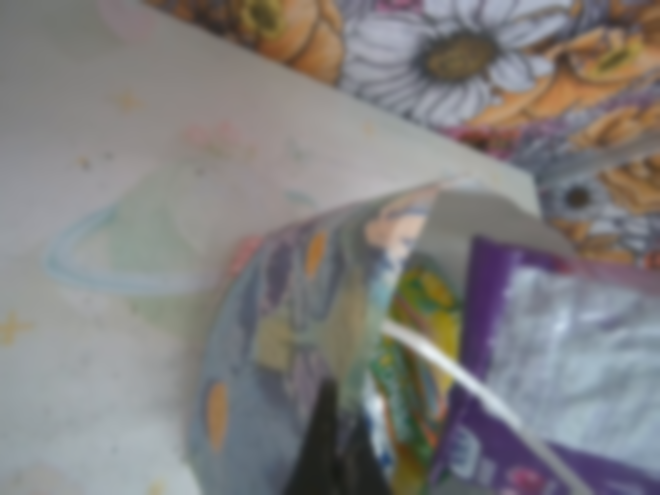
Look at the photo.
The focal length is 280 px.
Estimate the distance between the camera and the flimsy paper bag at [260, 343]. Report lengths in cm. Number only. 15.1
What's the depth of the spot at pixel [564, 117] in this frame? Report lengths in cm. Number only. 55.1
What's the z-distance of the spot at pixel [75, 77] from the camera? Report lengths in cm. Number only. 27.8
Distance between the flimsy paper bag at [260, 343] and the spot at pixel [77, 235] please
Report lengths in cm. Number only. 22.5
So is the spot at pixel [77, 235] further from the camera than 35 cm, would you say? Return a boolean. False
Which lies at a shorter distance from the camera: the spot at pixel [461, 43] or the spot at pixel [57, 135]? spot at pixel [57, 135]
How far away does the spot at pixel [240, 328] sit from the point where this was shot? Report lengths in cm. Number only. 17.8
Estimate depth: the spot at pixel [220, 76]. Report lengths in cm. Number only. 35.1
